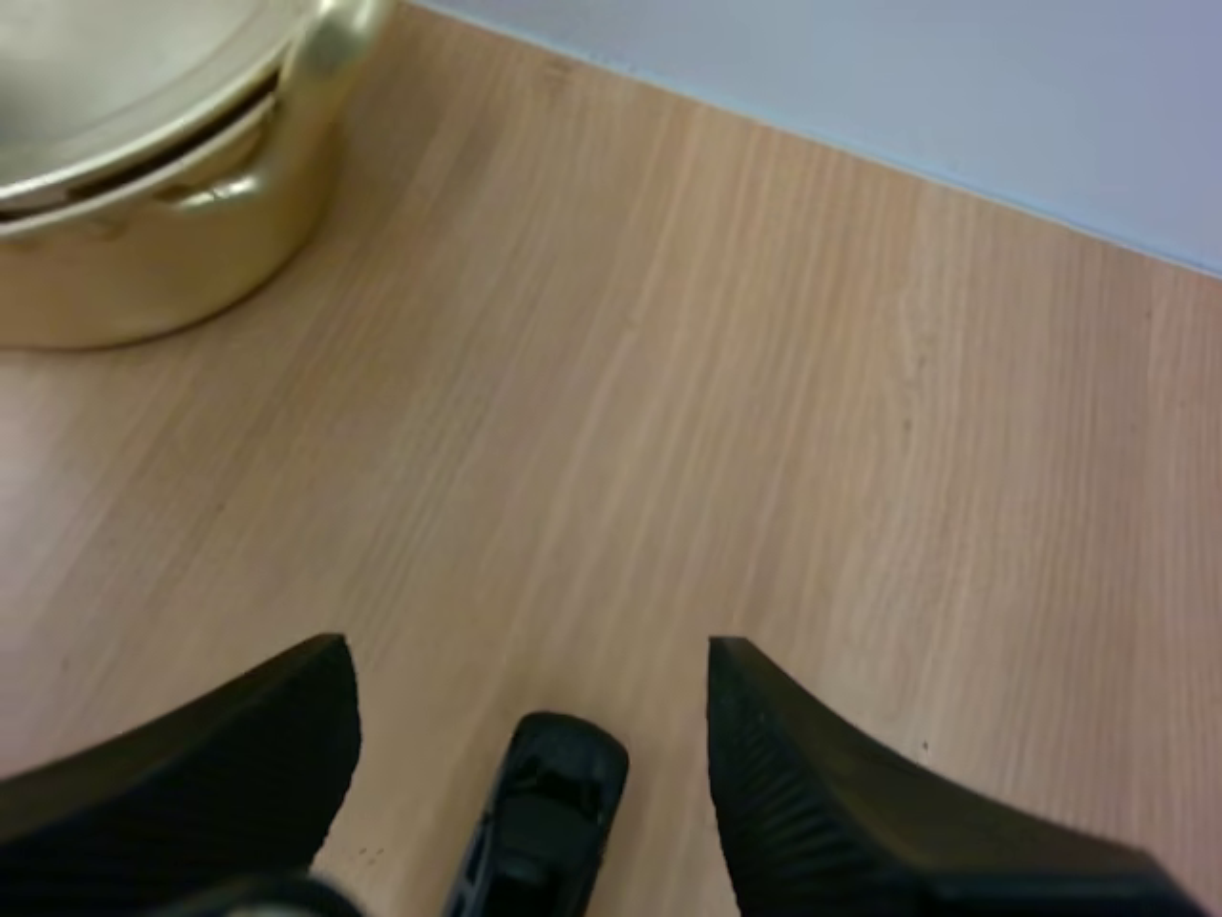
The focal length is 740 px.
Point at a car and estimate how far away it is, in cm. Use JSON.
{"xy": [545, 805], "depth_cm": 15.3}
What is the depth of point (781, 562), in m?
0.20
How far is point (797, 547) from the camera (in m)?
0.20
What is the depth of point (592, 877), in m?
0.15
